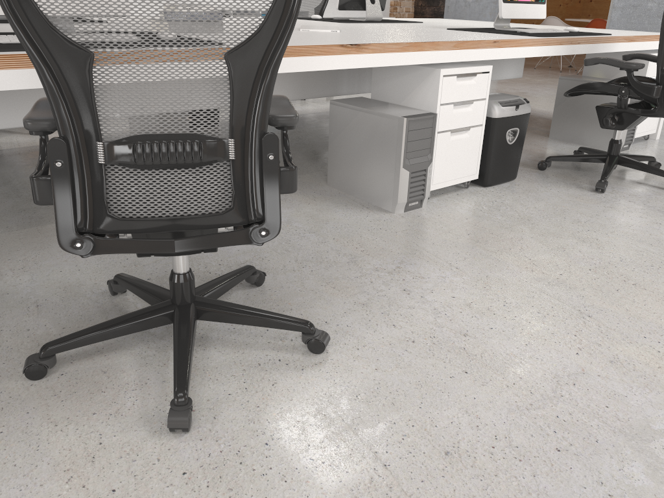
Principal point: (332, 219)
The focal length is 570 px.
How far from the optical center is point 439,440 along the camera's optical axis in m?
1.32

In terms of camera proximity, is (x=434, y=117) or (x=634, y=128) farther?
(x=634, y=128)

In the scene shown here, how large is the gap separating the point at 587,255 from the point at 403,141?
35.4 inches

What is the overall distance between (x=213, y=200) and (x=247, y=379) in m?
0.48

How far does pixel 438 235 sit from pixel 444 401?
1.10 m

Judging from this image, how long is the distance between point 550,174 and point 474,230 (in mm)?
1136

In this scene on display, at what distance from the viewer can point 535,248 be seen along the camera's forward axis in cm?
237

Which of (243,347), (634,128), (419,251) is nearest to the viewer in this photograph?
(243,347)

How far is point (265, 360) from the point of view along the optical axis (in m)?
1.58

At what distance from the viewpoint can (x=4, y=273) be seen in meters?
2.01

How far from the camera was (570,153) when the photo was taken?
3.90 metres

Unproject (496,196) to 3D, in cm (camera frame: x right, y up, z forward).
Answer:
(86, 12, 299)

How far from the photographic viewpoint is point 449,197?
295cm

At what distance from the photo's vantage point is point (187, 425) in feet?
4.22

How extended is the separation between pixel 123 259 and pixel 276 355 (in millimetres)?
853

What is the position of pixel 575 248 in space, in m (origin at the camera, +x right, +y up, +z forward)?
(1.01, -0.12, 2.38)

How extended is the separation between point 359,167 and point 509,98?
0.92 meters

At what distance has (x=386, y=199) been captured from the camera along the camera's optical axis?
272 centimetres

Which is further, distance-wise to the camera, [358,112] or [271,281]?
[358,112]

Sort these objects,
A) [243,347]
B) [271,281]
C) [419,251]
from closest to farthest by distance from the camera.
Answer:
[243,347]
[271,281]
[419,251]

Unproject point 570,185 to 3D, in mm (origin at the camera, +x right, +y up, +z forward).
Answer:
(1330, 190, 3205)

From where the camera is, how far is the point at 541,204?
114 inches

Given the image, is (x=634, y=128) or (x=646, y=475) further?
(x=634, y=128)
